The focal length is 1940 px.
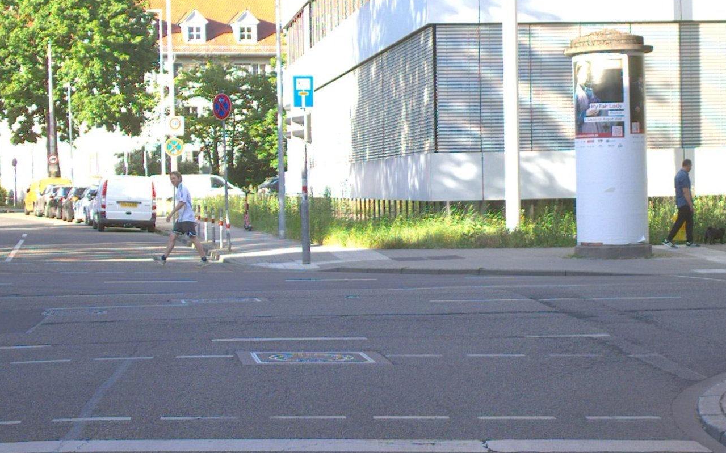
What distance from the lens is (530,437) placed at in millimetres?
11959

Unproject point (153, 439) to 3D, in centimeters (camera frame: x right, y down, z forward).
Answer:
(-126, 128, 1175)

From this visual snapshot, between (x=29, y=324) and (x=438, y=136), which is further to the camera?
(x=438, y=136)

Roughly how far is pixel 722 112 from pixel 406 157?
10.6m

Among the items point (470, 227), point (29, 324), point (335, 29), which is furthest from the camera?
point (335, 29)

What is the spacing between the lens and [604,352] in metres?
17.4

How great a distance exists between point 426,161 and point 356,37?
60.4 feet

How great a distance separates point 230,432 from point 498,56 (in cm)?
3570

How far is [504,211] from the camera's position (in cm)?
4816

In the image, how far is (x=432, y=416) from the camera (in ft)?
42.6

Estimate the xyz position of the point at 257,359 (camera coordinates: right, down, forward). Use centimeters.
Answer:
(-91, 114, 1675)

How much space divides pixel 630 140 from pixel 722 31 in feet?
41.6

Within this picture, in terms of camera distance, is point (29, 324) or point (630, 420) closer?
point (630, 420)

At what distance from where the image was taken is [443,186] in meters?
47.8

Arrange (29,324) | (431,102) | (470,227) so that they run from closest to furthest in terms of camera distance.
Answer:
(29,324)
(470,227)
(431,102)

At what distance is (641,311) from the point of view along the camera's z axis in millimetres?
22293

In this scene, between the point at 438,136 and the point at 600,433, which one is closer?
the point at 600,433

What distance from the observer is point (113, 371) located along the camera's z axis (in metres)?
15.7

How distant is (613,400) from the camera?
547 inches

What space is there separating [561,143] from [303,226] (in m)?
7.27

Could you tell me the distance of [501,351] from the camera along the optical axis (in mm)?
17353

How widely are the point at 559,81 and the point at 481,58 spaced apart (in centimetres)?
202

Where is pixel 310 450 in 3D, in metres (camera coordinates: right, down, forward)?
(-0.31, 1.30, 11.37)
